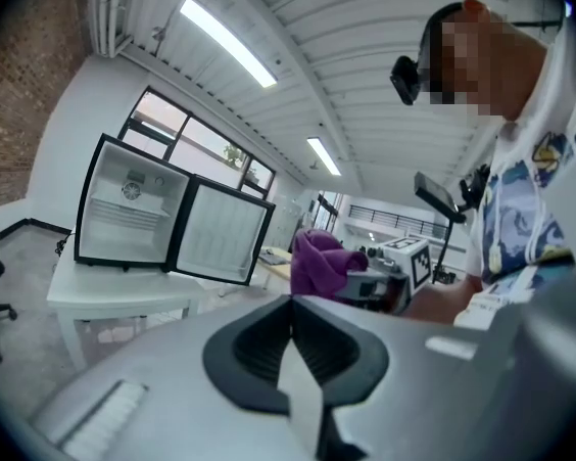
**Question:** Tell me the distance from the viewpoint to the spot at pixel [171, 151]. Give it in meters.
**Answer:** 2.034 m

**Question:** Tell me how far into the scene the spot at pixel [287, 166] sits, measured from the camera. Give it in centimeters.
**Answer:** 377.4 cm

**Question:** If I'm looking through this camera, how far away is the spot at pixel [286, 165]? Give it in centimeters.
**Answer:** 373.1 cm

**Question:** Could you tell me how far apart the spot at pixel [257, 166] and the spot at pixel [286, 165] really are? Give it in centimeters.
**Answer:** 72.9 cm

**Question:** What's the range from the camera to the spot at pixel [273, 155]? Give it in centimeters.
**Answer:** 334.8 cm

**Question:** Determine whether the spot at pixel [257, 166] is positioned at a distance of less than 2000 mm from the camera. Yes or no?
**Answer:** No

